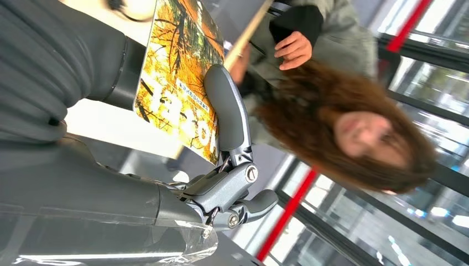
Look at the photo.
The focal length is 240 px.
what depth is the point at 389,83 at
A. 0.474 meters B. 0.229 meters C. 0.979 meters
C
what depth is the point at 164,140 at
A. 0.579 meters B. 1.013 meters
A
